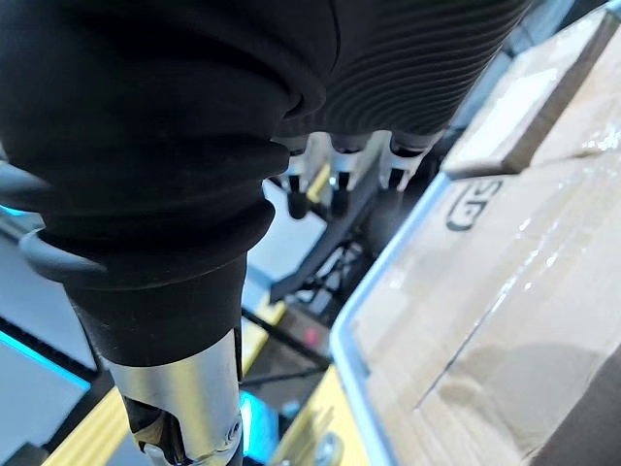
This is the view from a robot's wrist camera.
**Question:** Tell me the distance from the viewpoint to the point at (x=577, y=352).
**Answer:** approx. 13.9 centimeters

**Question:** Need depth of the point at (x=506, y=154) from the camera.
**Answer:** approx. 26.6 centimeters

**Question:** How far does the camera sit from the point at (x=410, y=61)?
**Answer:** approx. 6.5 centimeters

**Question:** Which is the more faraway one, the point at (x=171, y=197) or the point at (x=445, y=280)?
**Answer:** the point at (x=445, y=280)

**Question:** What's the distance to the point at (x=462, y=370) from the camera position?
**Answer:** approx. 18.1 centimeters

**Question:** Range to the point at (x=506, y=97)?
**Answer:** approx. 33.4 centimeters

**Question:** Determine the distance from the point at (x=171, y=197) to the point at (x=462, y=370).
**Answer:** approx. 19.7 centimeters

